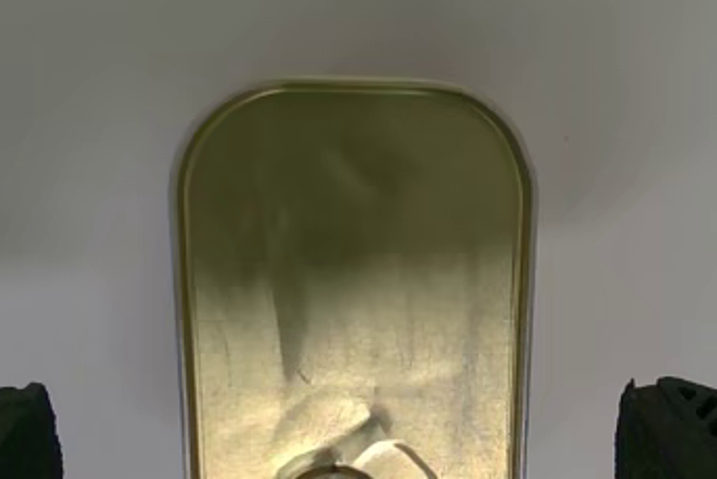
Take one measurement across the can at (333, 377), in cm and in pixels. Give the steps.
Real span ~ 5.6 cm
Opposite edges: (182, 377), (525, 377)
Span in the image = 525 - 182 = 343 px
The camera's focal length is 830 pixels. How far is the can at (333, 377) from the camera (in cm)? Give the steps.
Depth = focal length * real span / span in the image = 830 * 5.6 / 343 = 13.6 cm
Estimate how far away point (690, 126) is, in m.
0.18
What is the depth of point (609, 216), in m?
0.18
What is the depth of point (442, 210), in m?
0.13
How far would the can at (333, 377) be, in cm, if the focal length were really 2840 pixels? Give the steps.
Depth = focal length * real span / span in the image = 2840 * 5.6 / 343 = 46.4 cm
